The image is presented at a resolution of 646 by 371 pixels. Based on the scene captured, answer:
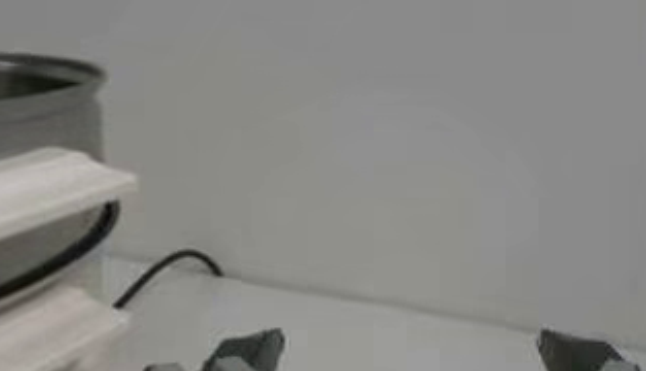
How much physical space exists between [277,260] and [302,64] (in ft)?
0.594

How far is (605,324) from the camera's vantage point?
1.708ft

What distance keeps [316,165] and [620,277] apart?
0.867 feet

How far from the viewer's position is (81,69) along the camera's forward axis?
391 millimetres

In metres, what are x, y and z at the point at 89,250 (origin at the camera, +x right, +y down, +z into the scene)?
(-0.102, 0.029, 0.307)

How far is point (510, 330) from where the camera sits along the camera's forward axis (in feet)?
1.782

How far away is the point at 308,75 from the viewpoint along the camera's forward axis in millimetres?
571

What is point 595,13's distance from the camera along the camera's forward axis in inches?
18.39

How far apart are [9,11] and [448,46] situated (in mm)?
440

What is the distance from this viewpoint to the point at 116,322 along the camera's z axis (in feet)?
0.929

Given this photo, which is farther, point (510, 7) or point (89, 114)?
point (510, 7)

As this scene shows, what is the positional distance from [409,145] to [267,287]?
0.192 m

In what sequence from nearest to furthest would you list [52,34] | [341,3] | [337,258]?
[341,3], [337,258], [52,34]

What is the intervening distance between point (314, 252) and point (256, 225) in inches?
2.37

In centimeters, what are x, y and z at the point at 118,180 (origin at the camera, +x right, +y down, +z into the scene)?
(-7.8, -0.2, 26.7)

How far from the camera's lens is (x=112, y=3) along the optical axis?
63.5 cm

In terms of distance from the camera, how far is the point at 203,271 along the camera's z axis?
65.8 cm

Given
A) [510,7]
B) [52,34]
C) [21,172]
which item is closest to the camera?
[21,172]

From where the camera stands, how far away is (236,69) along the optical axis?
59.8 cm

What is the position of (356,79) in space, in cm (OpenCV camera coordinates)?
(2.8, -8.7, 55.4)

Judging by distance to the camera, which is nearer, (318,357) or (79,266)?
(79,266)

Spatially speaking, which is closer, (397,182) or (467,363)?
(467,363)

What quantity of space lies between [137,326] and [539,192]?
1.116 ft
